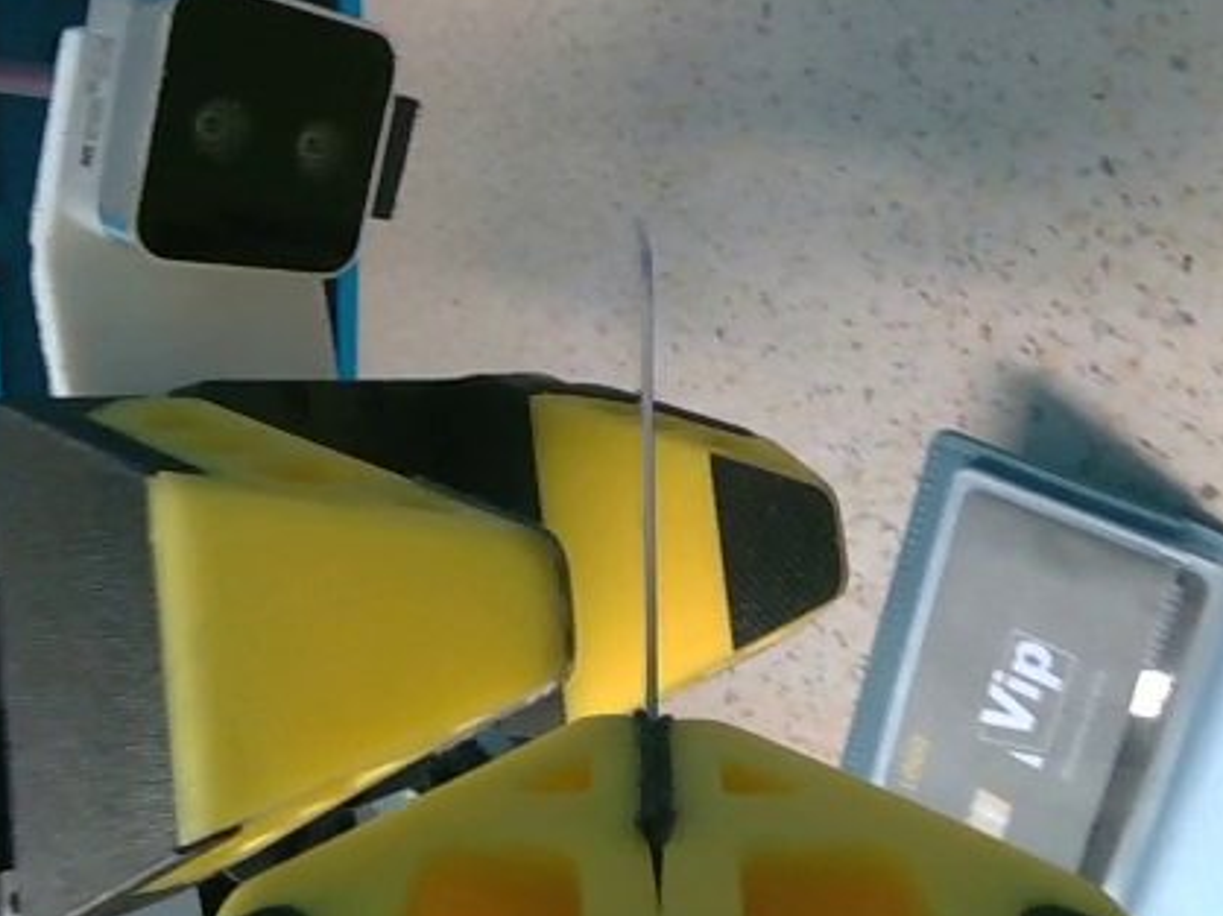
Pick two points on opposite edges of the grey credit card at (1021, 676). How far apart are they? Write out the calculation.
Real size: about 5.6 cm
Opposite edges: (915, 635), (1158, 729)
Apparent size = sqrt((1158 - 915)^2 + (729 - 635)^2) = 261 px
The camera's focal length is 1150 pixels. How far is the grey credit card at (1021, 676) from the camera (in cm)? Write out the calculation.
Depth = focal length * real size / apparent size = 1150 * 5.6 / 261 = 24.7 cm
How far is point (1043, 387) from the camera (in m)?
0.275
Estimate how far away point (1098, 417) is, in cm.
26.2
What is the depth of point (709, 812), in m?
0.074
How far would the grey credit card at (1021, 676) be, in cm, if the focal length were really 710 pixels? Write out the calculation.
Depth = focal length * real size / apparent size = 710 * 5.6 / 261 = 15.2 cm
